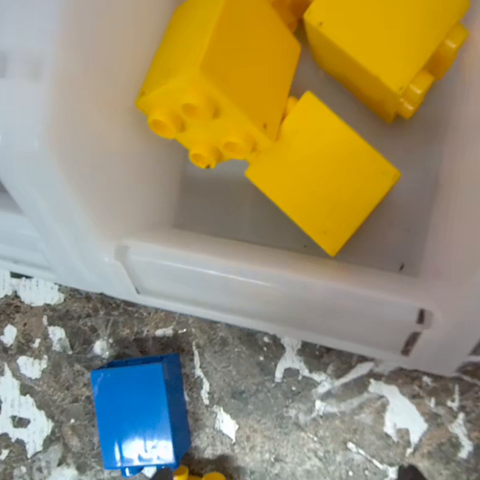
Q1. Can you estimate how wide the blue lego located at [139, 397] actually is in centimetres? Just the number.
A1. 3.5

Q2. How far is the blue lego located at [139, 397] away from the yellow lego located at [216, 86] in centimetres? Just the number.
A2. 11.4

Q3. Between the blue lego located at [139, 397] and the yellow lego located at [216, 86], which is further from where the shot was taken?
A3. blue lego

